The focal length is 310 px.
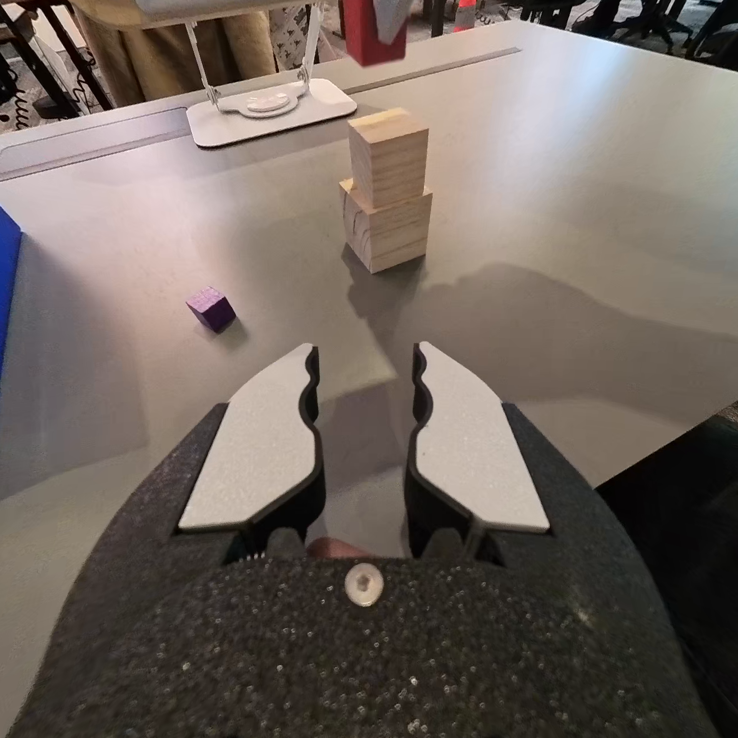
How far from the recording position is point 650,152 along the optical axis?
12.73 inches

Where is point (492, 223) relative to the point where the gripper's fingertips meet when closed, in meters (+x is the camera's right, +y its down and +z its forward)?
(0.111, -0.120, 0.132)

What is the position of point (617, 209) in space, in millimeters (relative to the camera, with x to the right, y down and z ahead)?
(219, -141, 274)

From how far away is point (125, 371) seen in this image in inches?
8.28

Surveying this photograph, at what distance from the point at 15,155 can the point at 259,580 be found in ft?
2.23

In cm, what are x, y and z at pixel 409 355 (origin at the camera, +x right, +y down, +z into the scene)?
(2.7, -0.9, 20.4)

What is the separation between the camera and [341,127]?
0.41m

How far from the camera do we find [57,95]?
1585 millimetres

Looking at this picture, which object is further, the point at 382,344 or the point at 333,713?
the point at 382,344

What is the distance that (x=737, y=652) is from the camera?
208 mm

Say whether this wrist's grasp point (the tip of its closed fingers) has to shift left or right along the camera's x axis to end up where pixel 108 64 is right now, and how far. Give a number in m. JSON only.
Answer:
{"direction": "left", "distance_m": 0.899}

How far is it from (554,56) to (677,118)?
10.67 inches

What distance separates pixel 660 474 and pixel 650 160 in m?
0.31

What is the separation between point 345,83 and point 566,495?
655mm

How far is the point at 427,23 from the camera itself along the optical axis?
348.8cm

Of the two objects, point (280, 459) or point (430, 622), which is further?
point (280, 459)

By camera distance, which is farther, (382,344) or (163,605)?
(382,344)

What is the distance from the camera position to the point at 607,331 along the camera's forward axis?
204 mm

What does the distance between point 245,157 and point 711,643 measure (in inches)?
24.12

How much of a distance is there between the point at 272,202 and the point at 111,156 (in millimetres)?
272

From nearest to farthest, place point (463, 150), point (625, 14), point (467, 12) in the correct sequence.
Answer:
1. point (463, 150)
2. point (467, 12)
3. point (625, 14)

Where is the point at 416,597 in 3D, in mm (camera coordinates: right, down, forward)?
(7, 35, 47)

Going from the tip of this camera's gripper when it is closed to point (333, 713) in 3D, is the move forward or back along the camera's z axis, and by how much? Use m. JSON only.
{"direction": "back", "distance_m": 0.106}

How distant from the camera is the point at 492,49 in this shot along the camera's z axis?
54.6 cm

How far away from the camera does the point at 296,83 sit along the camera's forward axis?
501mm

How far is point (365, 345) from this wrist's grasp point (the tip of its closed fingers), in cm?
6.7

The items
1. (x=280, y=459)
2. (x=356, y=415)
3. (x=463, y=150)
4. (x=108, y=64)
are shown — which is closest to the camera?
(x=280, y=459)
